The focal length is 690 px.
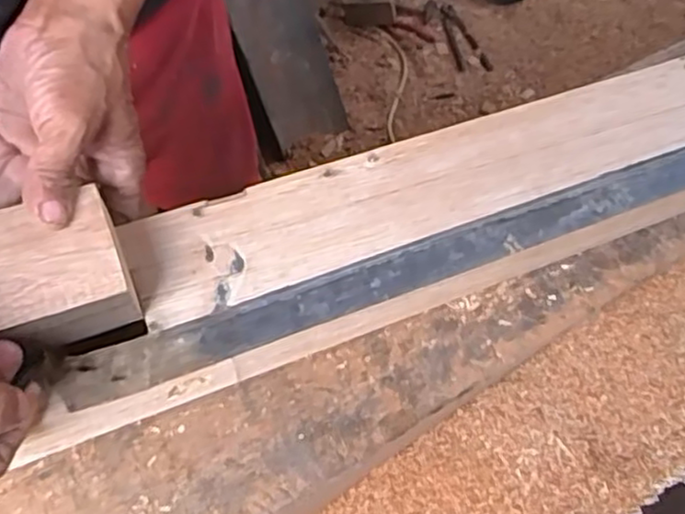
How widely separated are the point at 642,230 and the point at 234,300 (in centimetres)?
32.2

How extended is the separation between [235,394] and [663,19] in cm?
149.7

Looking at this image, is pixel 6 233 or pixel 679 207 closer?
pixel 6 233

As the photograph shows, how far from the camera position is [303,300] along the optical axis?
0.44 m

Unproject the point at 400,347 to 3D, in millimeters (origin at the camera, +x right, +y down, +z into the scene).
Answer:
(43, 62, 481)

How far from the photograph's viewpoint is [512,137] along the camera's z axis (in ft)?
1.60

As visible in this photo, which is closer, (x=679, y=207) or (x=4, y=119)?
(x=4, y=119)

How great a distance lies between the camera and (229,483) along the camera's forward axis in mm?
436

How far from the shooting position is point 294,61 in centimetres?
121.1

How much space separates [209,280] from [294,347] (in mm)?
68

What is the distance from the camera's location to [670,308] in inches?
26.30

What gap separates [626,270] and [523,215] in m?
0.11

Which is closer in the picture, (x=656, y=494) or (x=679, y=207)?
(x=679, y=207)

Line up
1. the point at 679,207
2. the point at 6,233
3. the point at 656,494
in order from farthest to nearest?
the point at 656,494 > the point at 679,207 > the point at 6,233

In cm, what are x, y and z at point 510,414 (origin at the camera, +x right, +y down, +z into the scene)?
(17.0, 15.6, 67.6)

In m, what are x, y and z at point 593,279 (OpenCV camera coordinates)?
(0.191, 0.016, 0.504)

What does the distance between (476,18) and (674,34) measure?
1.497 ft

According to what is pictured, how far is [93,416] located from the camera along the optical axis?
41.7 centimetres

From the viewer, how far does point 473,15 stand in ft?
5.03

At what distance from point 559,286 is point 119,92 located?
1.064ft

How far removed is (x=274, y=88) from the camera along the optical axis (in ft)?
4.02

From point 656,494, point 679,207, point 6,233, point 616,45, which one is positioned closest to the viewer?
point 6,233

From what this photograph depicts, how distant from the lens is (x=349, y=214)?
458 mm
